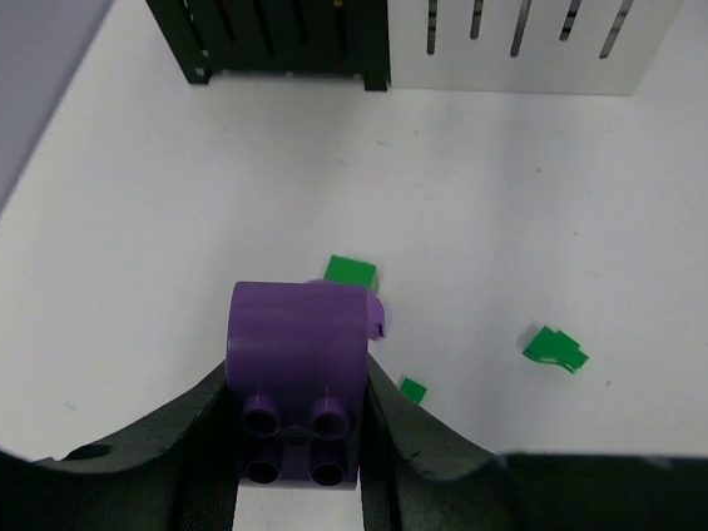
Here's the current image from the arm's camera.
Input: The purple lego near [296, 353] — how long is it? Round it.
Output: Tip to tip, the purple lego near [296, 353] measures about 5 centimeters.
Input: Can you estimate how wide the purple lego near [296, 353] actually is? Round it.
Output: Measured across, the purple lego near [296, 353] comes to 3 centimeters.
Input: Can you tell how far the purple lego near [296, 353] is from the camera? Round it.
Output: The purple lego near [296, 353] sits 11 centimeters from the camera.
